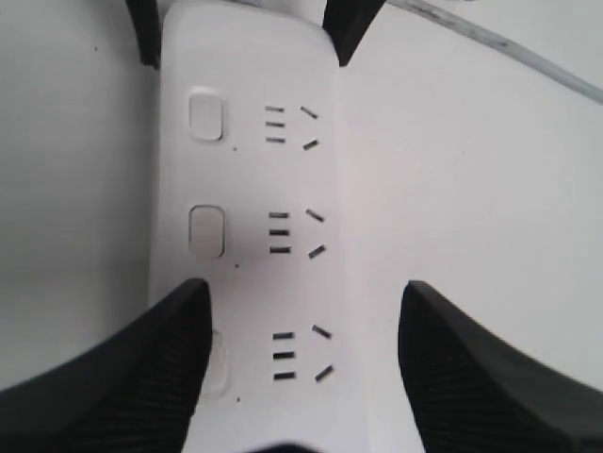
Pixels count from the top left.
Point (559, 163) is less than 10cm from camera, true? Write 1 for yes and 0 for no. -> 0
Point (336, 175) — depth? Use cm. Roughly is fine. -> 18
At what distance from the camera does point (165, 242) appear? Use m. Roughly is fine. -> 0.15
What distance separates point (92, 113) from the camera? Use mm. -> 176
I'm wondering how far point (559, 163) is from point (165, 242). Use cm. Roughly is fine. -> 22
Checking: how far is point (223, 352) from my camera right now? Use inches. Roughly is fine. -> 6
